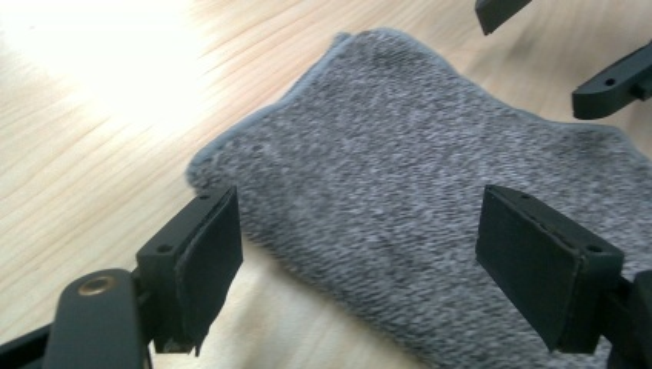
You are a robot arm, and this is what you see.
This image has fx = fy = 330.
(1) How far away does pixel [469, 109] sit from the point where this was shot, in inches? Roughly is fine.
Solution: 7
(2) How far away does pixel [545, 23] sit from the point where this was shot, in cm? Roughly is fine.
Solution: 24
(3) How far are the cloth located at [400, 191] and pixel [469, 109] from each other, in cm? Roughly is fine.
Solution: 7
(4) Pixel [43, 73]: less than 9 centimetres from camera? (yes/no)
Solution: no
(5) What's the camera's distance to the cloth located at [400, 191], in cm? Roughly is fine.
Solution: 15
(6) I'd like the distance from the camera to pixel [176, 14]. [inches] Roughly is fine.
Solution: 9
